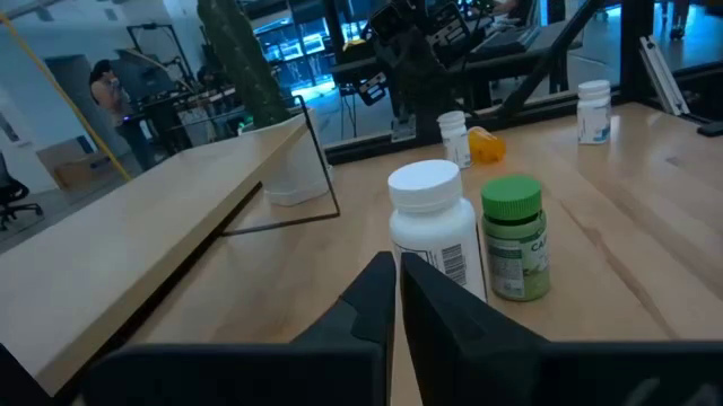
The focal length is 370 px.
Between the spot at 106,342 and the spot at 693,160, the one lying at greater depth is the spot at 693,160.
The spot at 617,334 lies at roughly 24.9 centimeters from the camera.
distance from the spot at 607,267 to the spot at 617,334 is roughly 7.4 centimeters
In this photo, of the spot at 196,118 and the spot at 550,329, the more distant one is the spot at 196,118.
From the lens, the spot at 607,267 is about 30.6 centimeters away.
From the viewpoint of this photo, the spot at 148,129 is 348.3 centimeters away.
